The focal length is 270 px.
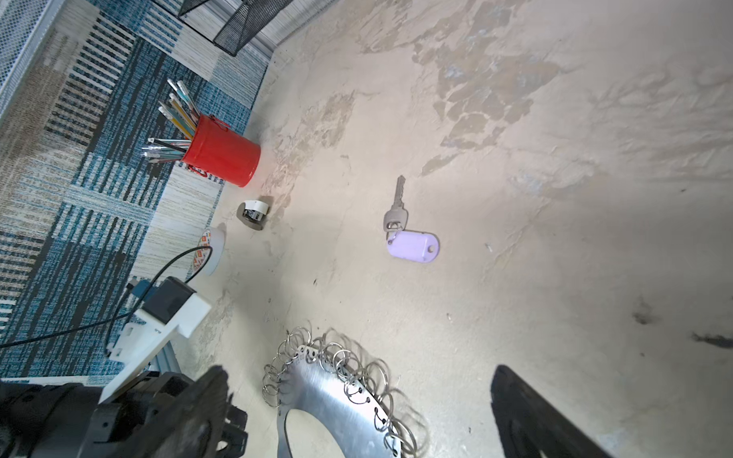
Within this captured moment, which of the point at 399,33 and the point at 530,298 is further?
the point at 399,33

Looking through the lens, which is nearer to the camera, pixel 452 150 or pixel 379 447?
pixel 379 447

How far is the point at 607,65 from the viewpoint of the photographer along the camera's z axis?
0.175 m

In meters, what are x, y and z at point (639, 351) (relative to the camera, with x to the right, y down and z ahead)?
(0.129, 0.054, 0.132)

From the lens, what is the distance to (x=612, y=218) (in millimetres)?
152

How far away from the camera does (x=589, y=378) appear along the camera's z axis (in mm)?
140

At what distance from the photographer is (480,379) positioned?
171 mm

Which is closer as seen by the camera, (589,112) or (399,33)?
(589,112)

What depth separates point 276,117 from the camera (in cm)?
53.5

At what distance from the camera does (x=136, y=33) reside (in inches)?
21.69

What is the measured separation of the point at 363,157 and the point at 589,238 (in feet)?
0.715

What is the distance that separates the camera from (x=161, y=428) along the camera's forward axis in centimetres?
6.5

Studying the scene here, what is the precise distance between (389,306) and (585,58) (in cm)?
21.6

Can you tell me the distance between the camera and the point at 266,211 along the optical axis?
1.417 feet

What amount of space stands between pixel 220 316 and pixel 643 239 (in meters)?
0.509

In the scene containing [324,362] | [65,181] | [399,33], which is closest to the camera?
[324,362]

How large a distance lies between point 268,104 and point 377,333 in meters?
0.548

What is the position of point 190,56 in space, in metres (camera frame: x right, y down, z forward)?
(-0.417, -0.381, 0.621)

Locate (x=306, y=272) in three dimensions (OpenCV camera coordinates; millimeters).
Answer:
(-73, 48, 321)

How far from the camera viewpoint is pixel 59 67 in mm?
483

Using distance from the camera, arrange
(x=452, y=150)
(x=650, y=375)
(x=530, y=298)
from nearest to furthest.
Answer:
(x=650, y=375), (x=530, y=298), (x=452, y=150)

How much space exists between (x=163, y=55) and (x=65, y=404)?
0.666m

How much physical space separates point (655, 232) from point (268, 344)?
1.162 ft
